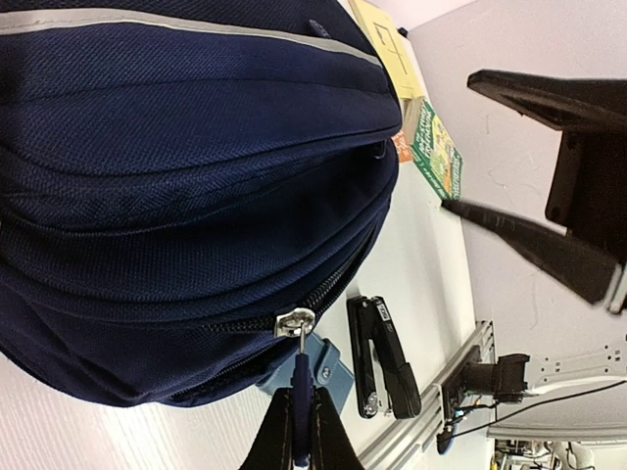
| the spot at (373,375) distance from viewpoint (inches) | 13.9 |
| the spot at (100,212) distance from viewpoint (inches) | 2.4 |
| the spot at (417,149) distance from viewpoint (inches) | 21.0 |
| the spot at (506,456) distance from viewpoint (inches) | 76.5 |
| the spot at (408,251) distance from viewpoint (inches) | 19.0 |
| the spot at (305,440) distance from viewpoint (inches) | 2.8 |
